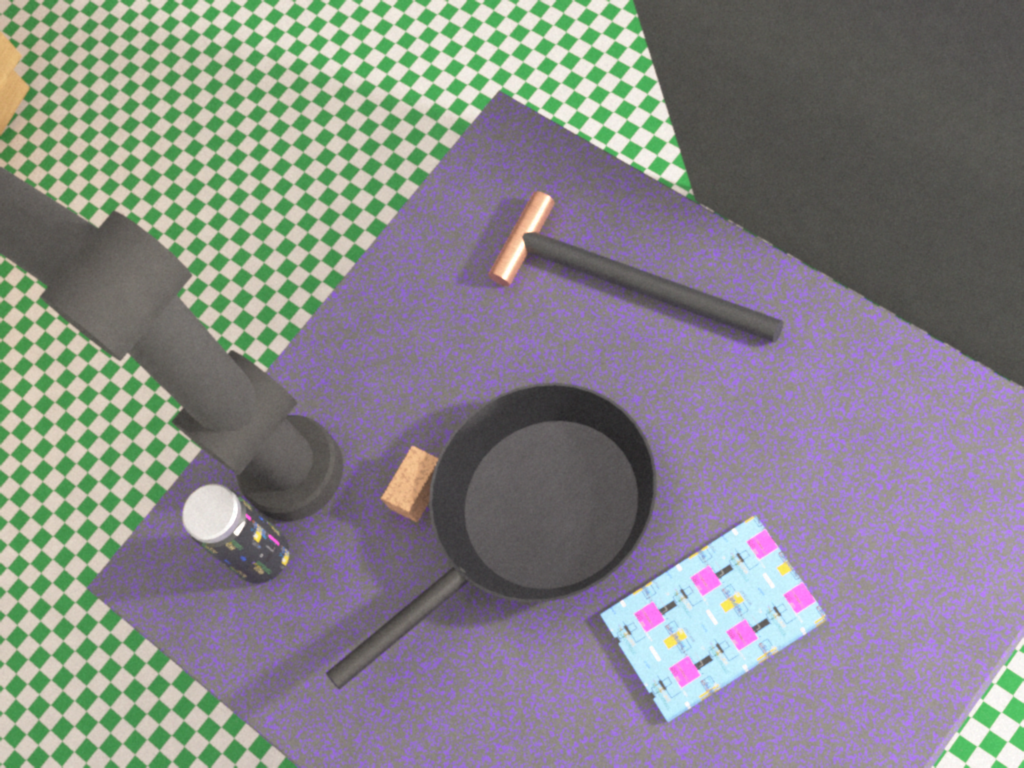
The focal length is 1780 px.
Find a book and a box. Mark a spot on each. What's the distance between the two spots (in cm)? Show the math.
Book: pixel (713, 617), depth: about 175.9 cm
Box: pixel (411, 484), depth: about 187.3 cm
Difference across the image: about 33.0 cm
Depth difference = 187.3 - 175.9 = 11.4 cm
Total distance = sqrt(difference across the image^2 + depth difference^2) = sqrt(33.0^2 + 11.4^2) = 34.9 cm
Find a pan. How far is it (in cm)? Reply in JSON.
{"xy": [530, 504], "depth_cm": 186.3}
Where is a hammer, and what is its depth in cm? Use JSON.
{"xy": [619, 274], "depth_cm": 192.4}
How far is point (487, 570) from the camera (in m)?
1.838
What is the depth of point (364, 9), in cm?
301.3
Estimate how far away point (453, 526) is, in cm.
185.6
